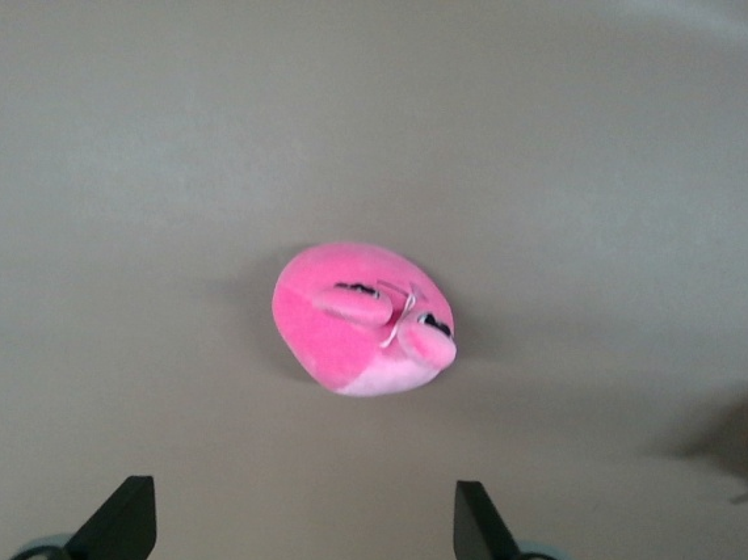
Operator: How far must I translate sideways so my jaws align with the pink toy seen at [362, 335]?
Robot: 0.032 m right, roughly.
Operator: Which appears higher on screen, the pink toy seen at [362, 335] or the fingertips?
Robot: The pink toy seen at [362, 335] is higher in the picture.
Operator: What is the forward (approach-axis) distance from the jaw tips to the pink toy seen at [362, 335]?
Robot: About 0.275 m.
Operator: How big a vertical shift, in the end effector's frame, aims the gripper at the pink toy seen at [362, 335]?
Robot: Moving 0.026 m up aligns it.
